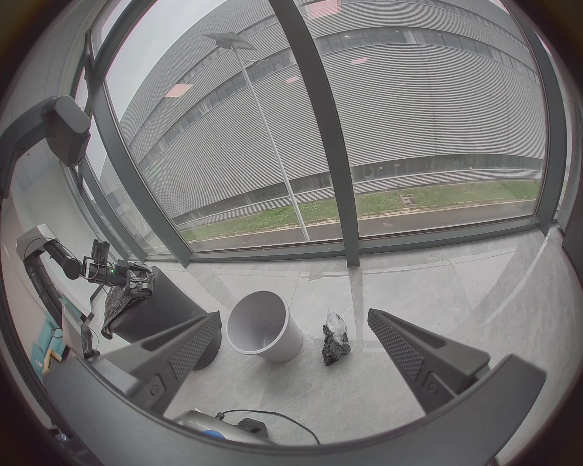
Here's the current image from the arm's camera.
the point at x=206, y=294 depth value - 96 centimeters
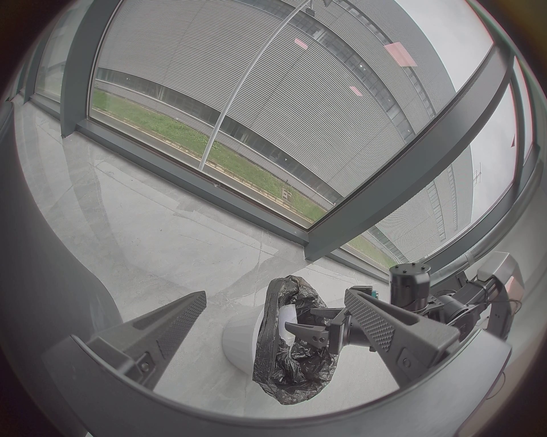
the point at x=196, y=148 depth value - 53 centimeters
